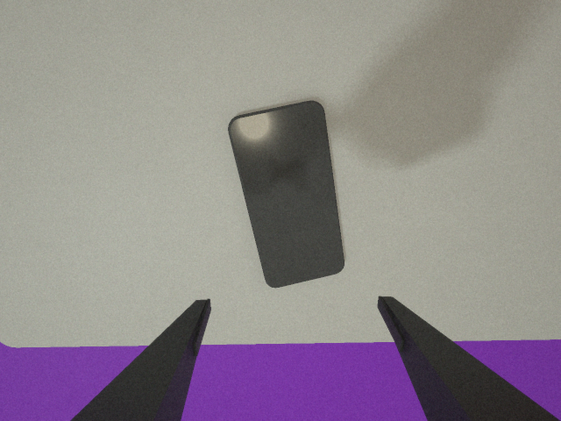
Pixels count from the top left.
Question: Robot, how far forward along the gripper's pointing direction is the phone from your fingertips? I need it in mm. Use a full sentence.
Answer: Looking down the gripper's axis, the fingertips are behind the phone by 107 millimetres.

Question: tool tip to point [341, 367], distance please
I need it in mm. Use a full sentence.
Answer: Distance from the claw tips to point [341, 367] is estimated at 227 millimetres.

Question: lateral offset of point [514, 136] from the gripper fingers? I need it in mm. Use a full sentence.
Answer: Centering the tool tip on point [514, 136] calls for a sideways translation of 202 millimetres right.

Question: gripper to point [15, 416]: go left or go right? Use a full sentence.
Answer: To bring the tool in line with point [15, 416], nudge it left.

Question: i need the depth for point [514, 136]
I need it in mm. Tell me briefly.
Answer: Point [514, 136] sits 267 millimetres from the camera.

